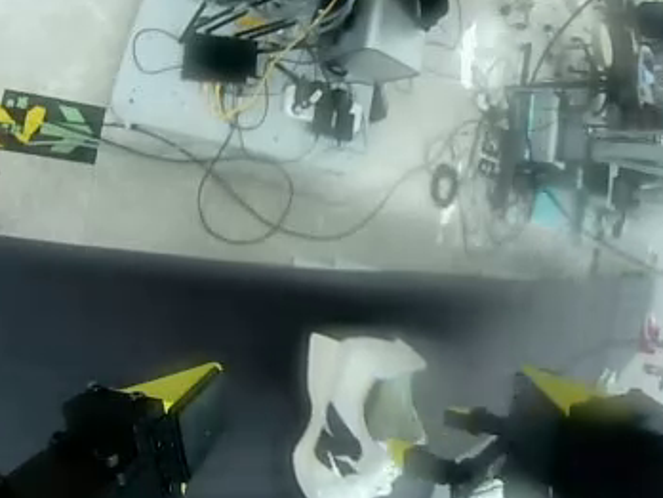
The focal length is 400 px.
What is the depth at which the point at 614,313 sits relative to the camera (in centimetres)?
158.8

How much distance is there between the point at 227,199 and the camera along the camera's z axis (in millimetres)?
1136

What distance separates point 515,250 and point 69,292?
2.328m

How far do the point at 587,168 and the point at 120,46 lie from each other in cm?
252.4

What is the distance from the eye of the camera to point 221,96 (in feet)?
3.165

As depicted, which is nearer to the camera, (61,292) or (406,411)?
(61,292)

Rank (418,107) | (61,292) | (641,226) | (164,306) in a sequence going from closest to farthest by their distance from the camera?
(61,292), (164,306), (418,107), (641,226)

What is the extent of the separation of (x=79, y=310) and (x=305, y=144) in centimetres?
95.3

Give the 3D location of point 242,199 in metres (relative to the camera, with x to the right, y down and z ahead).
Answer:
(-0.264, -0.144, 1.166)

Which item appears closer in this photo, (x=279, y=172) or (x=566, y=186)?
(x=279, y=172)

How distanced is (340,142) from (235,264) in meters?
0.875

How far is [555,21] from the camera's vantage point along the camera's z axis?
7.824ft

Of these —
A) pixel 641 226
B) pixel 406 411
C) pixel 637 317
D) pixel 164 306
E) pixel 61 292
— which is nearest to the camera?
pixel 61 292

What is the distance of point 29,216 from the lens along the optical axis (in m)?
0.803

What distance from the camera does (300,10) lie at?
96.0cm

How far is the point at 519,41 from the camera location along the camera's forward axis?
6.753ft

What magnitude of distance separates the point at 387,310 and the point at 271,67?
2.613 feet

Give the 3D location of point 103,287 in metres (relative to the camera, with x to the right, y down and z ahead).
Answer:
(-0.188, 0.033, 0.293)

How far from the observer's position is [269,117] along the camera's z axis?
3.493ft

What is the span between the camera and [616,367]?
1.812 meters

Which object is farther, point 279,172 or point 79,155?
point 279,172

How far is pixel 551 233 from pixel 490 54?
1.313 metres

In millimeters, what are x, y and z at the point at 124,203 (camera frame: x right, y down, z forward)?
(-547, -112, 956)
